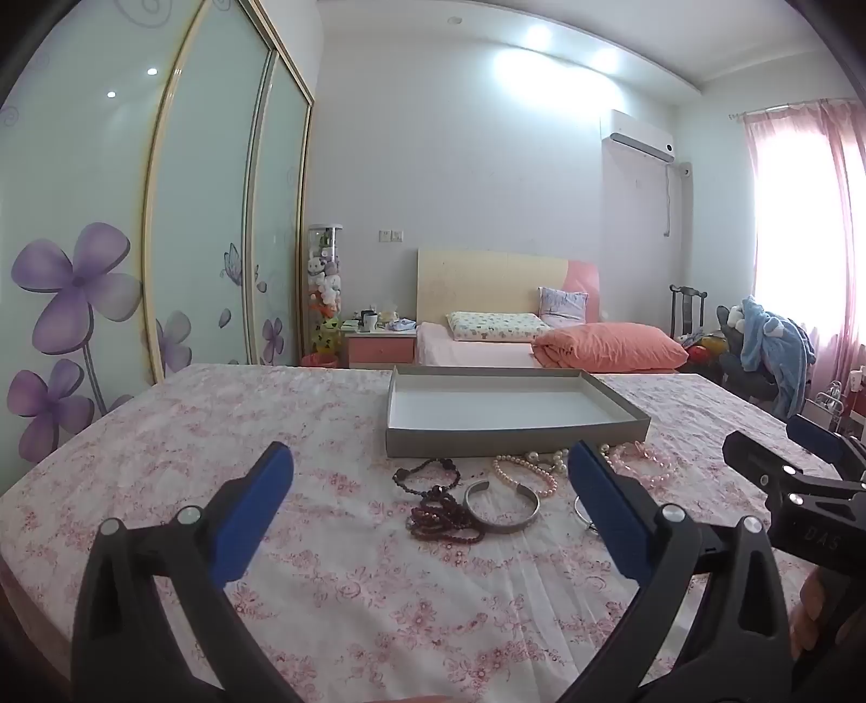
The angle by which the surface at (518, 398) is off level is 3 degrees.
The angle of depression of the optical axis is 15 degrees.
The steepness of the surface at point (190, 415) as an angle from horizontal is 0 degrees.
